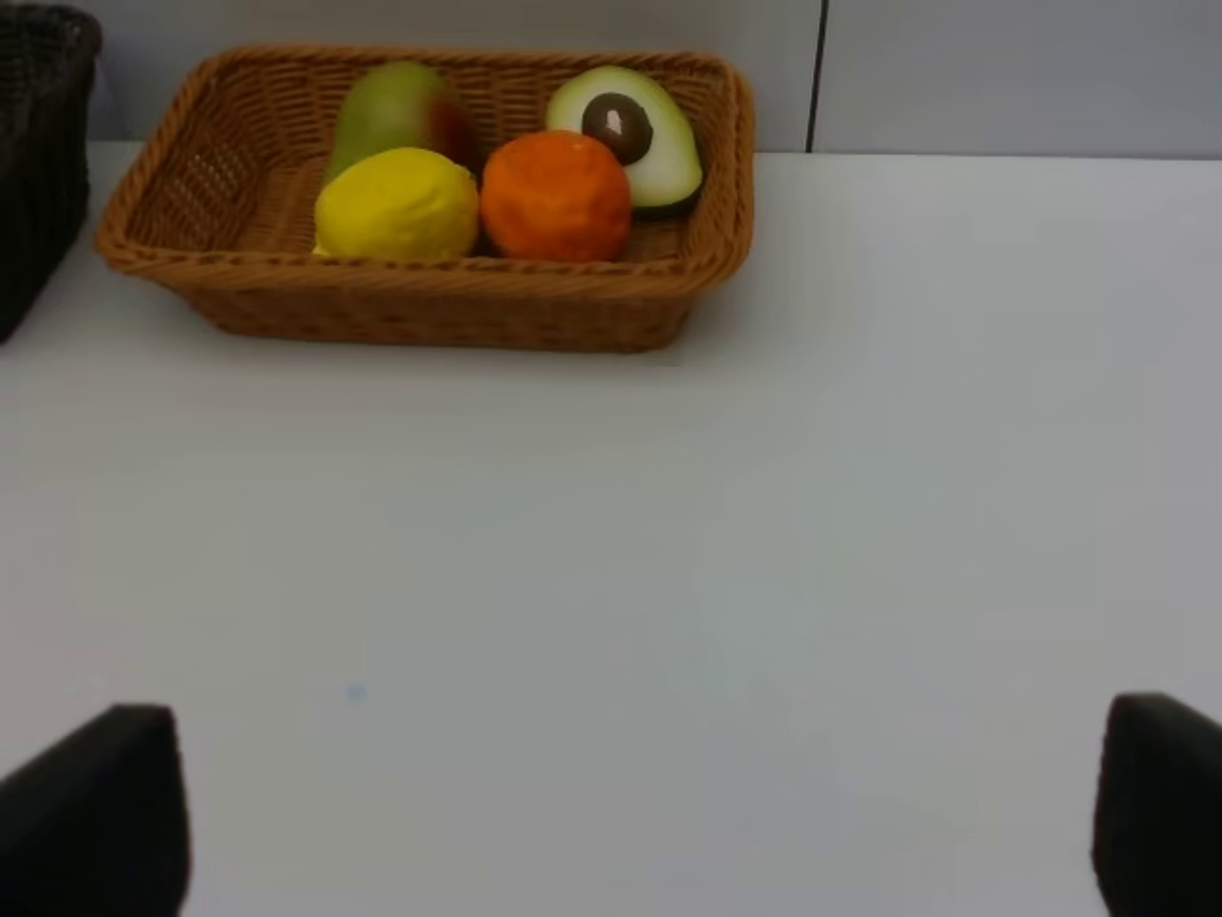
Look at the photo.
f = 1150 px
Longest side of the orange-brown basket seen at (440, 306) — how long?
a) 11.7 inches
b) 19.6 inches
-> a
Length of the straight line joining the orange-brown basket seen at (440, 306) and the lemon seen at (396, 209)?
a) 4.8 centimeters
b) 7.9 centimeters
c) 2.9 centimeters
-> a
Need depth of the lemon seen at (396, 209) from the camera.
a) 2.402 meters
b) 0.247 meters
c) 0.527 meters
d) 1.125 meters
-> c
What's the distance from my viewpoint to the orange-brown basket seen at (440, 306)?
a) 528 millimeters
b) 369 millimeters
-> a
